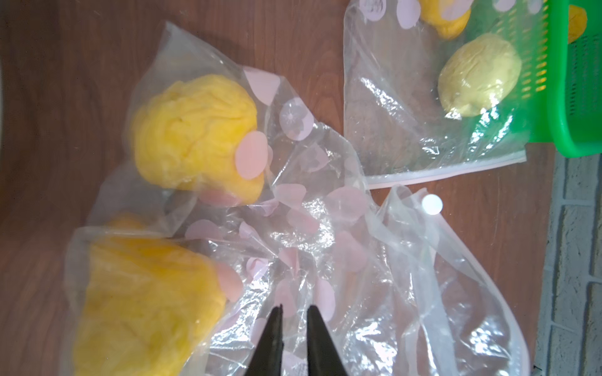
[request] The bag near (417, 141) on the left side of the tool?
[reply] no
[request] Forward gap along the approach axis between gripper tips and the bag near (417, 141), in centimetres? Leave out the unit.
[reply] 18.3
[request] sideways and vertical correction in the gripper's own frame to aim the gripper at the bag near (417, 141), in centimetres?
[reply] right: 14.1 / up: 2.7
